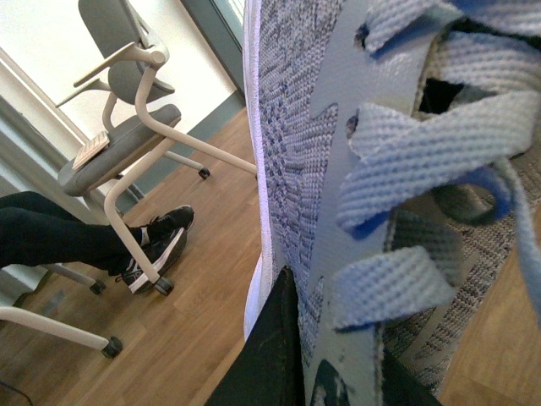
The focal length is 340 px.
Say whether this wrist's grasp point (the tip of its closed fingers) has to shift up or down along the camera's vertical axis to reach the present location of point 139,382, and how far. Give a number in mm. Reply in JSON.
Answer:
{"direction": "down", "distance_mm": 448}

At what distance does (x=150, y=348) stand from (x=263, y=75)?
41.62 inches

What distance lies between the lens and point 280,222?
0.306 ft

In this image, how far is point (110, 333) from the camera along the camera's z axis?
1167 mm

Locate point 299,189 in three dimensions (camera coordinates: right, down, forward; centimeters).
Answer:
(0.7, -0.4, 7.7)

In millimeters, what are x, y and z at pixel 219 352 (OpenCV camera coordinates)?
(-126, 358, 835)

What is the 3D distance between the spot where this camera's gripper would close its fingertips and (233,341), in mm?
803

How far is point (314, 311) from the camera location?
0.066 m

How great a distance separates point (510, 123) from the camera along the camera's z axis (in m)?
0.043

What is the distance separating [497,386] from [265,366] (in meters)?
0.615

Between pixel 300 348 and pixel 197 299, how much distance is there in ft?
3.461

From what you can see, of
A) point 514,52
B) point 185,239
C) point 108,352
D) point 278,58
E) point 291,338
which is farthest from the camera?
point 185,239

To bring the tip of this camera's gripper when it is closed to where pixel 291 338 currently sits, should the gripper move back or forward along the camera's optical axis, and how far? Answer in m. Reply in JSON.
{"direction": "back", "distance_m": 0.034}

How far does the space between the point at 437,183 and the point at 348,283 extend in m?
0.021

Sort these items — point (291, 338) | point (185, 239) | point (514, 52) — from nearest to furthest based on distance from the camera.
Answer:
point (514, 52) < point (291, 338) < point (185, 239)

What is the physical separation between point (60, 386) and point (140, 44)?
106.2 cm

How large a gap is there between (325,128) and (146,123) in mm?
917

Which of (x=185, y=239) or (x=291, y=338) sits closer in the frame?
(x=291, y=338)

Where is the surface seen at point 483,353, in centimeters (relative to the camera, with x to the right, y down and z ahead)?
(35.0, 24.0, 55.0)

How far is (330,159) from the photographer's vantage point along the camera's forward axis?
6.6 cm

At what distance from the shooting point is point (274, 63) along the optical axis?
92 mm

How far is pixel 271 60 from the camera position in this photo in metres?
0.093

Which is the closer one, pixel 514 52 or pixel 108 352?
pixel 514 52

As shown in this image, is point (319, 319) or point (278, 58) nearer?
point (319, 319)

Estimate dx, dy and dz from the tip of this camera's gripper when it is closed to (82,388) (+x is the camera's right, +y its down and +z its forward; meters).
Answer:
(-0.570, 0.519, 0.897)

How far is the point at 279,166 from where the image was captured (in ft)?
0.303

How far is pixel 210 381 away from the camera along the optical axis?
0.780 metres
